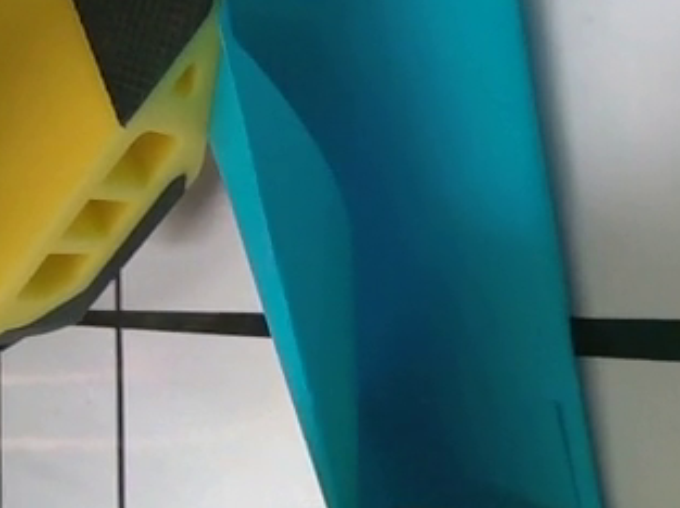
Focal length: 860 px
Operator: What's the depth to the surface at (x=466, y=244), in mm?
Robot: 100 millimetres
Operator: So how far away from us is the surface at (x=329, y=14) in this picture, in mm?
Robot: 122 millimetres
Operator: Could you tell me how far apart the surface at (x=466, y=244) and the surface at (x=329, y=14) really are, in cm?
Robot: 4.3 centimetres
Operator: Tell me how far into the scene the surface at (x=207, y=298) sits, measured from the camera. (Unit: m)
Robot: 0.157 metres
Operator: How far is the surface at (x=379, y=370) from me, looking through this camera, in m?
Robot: 0.112 metres
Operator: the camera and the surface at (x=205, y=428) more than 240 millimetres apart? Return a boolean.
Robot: false
